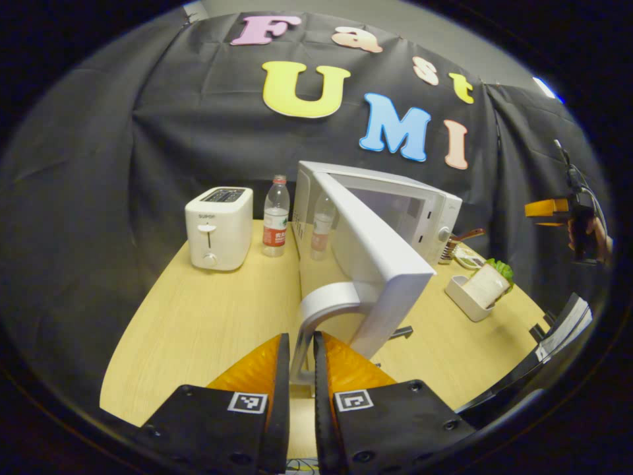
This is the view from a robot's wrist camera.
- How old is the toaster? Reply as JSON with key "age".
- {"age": "can't tell from the photo"}
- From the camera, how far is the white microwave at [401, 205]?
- 64.8 cm
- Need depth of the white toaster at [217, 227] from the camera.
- 41.1 cm
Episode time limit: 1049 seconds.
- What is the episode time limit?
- 1049 seconds
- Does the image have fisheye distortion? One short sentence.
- Yes, the view is strongly curved, with dark rounded edges.
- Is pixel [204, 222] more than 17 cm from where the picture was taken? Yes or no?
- yes
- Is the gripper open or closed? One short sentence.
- The gripper is nearly closed, with its fingers at the white door handle.
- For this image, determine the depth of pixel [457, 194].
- 94.9 cm
